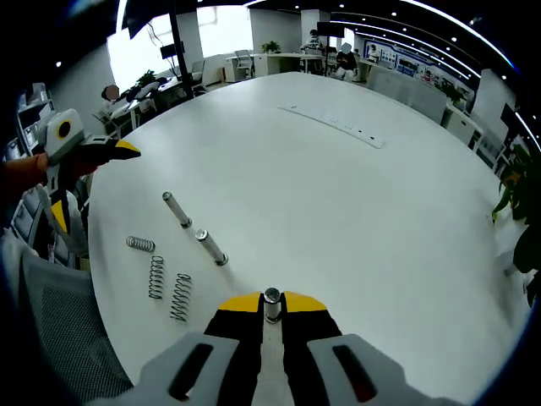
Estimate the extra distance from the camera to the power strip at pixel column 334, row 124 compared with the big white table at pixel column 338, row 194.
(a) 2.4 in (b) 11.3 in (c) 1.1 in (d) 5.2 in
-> d
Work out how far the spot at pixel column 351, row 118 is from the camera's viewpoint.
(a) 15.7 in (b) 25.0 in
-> a
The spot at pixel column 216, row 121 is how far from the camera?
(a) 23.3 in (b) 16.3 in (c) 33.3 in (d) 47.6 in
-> b
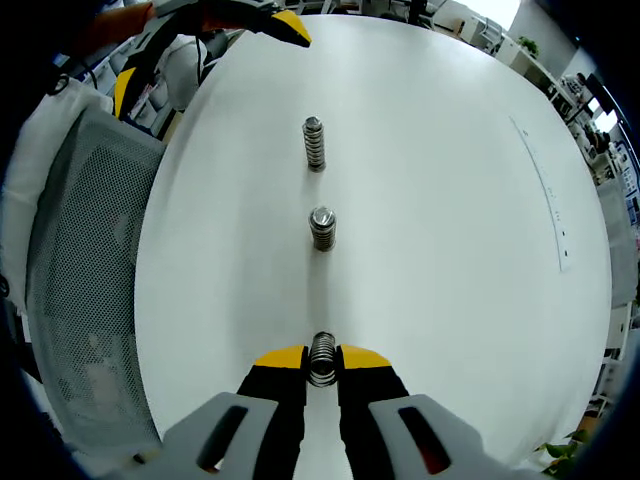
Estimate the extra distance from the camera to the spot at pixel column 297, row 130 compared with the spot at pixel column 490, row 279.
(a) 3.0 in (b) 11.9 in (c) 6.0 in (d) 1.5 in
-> d
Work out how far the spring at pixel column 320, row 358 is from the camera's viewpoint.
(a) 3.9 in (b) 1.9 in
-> a
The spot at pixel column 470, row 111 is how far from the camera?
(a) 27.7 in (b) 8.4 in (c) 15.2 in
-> b
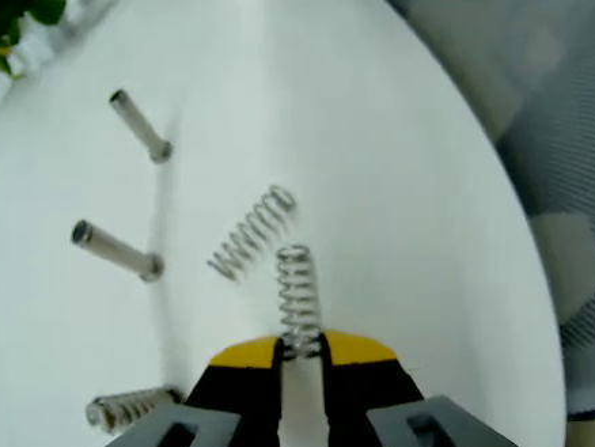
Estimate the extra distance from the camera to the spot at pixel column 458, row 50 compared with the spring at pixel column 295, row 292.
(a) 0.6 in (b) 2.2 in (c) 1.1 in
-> b
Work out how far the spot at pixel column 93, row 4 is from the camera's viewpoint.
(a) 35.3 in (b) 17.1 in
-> b
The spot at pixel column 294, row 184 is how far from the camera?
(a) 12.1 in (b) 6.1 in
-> b
